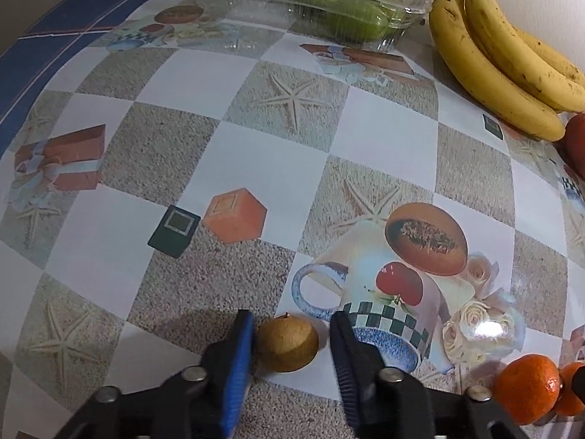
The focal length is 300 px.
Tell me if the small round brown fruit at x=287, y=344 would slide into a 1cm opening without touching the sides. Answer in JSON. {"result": false}
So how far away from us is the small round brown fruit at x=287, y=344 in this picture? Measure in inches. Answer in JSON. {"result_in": 4.3}
